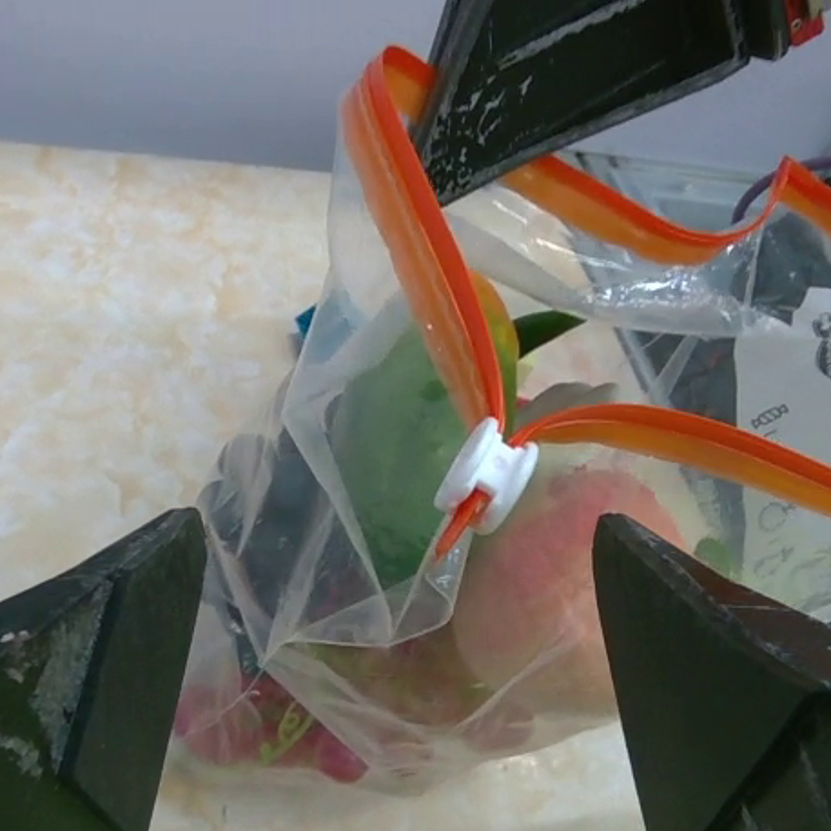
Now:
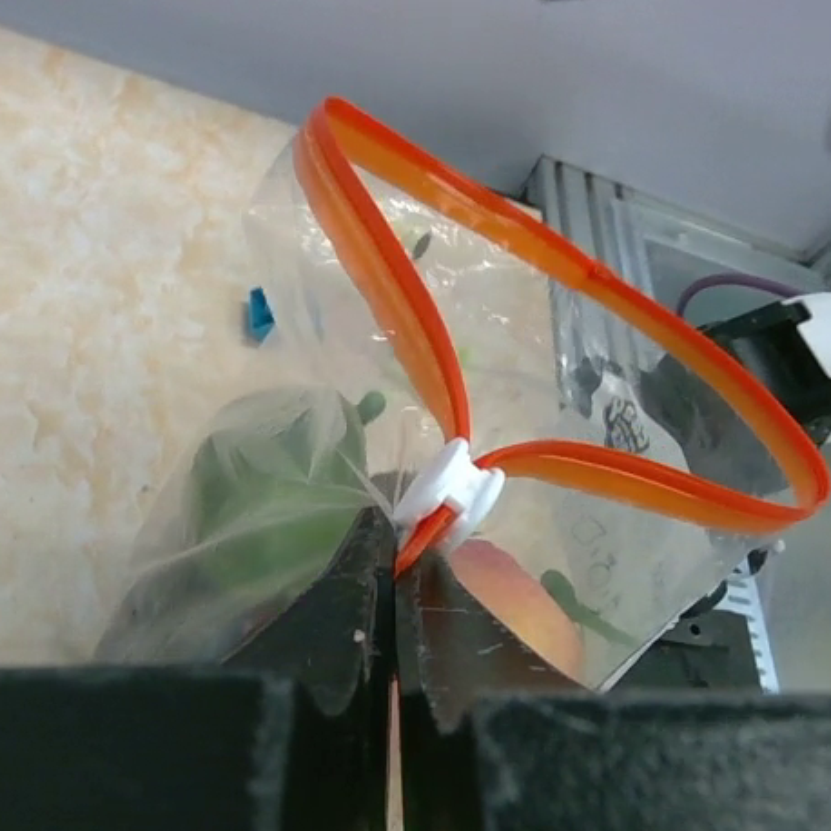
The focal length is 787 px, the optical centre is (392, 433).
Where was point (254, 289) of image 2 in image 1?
[300, 316]
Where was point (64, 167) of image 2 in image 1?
[80, 248]
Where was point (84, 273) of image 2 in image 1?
[126, 338]
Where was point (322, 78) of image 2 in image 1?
[299, 128]
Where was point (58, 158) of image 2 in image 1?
[72, 241]
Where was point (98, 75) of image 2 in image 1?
[90, 161]
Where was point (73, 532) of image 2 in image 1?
hidden
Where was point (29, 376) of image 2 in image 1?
[98, 446]
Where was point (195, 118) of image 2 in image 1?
[192, 180]
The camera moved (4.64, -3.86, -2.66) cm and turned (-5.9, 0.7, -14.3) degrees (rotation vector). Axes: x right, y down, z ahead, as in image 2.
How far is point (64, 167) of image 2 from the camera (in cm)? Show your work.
Match in image 1: (80, 248)
Lens distortion: small
With the camera's turn undone = (80, 248) rotated by (5.9, -0.7, 14.3) degrees = (126, 83)
Parallax in y = 83 - 167 = -84 px
Pixels from centre = 83 - 433 = -350 px
Depth = (focal length * move down - pixels from centre * move ahead) / parallax = (787 * (-3.86) - (-350) * (-2.66)) / (-84) = (-3037.82 - 931) / (-84) = -3968.82 / (-84) = 47.2 cm
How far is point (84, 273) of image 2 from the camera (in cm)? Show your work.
Match in image 1: (126, 338)
Lens distortion: small
With the camera's turn undone = (126, 338) rotated by (5.9, -0.7, 14.3) degrees = (152, 188)
Parallax in y = 188 - 273 = -85 px
Pixels from centre = 188 - 433 = -245 px
Depth = (focal length * move down - pixels from centre * move ahead) / parallax = (787 * (-3.86) - (-245) * (-2.66)) / (-85) = (-3037.82 - 651.7) / (-85) = -3689.52 / (-85) = 43.4 cm
